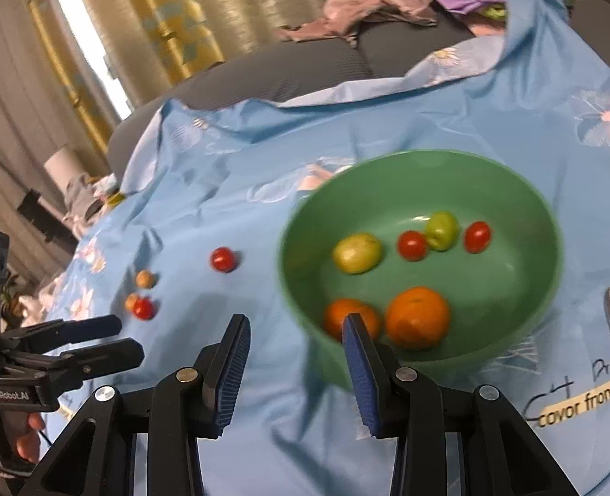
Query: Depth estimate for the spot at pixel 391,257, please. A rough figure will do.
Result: The camera is 10 in from the spot at pixel 391,257.
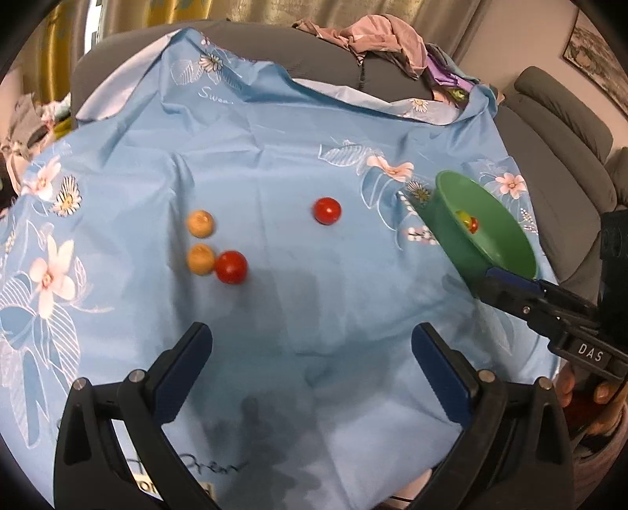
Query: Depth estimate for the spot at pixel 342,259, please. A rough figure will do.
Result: The camera is 10 in from the spot at pixel 342,259.
